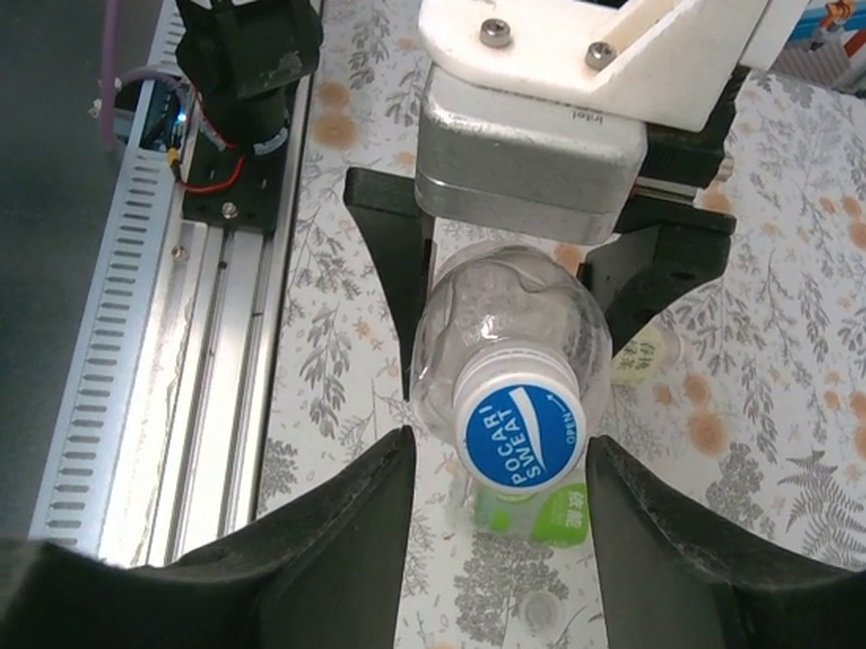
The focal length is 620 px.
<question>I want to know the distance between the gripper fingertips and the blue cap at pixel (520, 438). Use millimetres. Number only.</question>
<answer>16</answer>
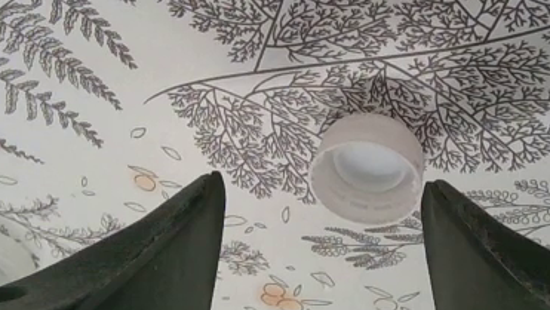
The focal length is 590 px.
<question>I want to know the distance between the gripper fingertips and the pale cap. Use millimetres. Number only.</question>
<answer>15</answer>
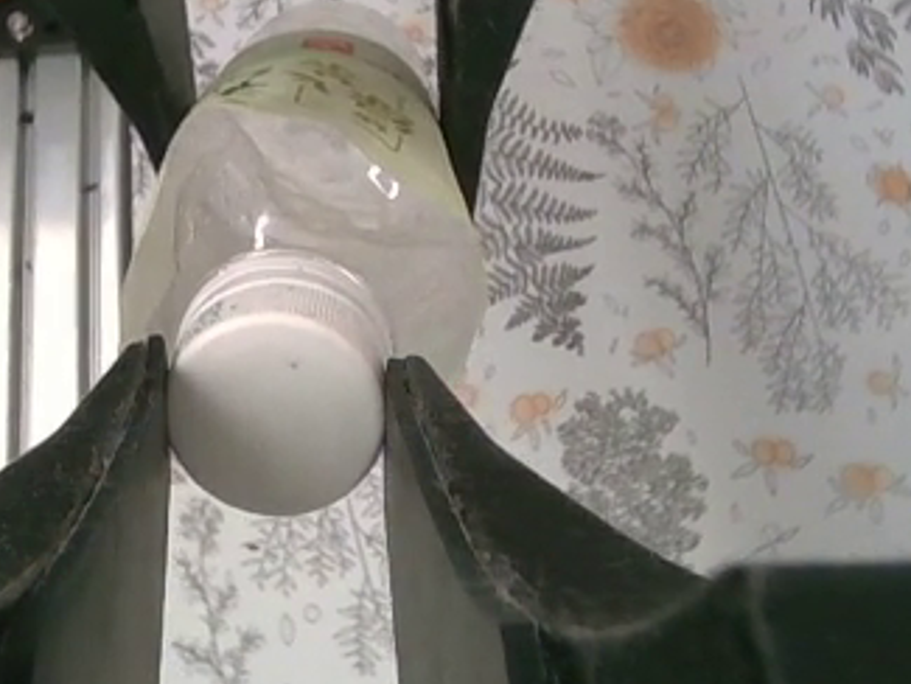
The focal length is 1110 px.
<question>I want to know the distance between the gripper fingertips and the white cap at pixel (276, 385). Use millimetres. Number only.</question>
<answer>9</answer>
